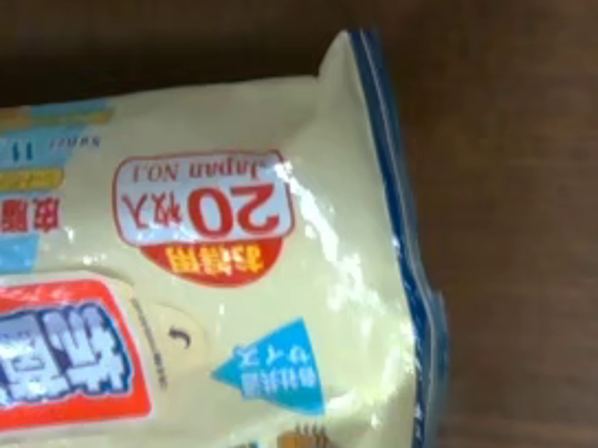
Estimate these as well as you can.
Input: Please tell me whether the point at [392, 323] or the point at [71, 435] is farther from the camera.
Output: The farther one is the point at [71, 435].
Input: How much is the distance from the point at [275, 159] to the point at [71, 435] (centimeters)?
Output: Straight line: 9.0 cm.
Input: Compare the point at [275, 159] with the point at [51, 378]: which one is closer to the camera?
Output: That's the point at [275, 159].
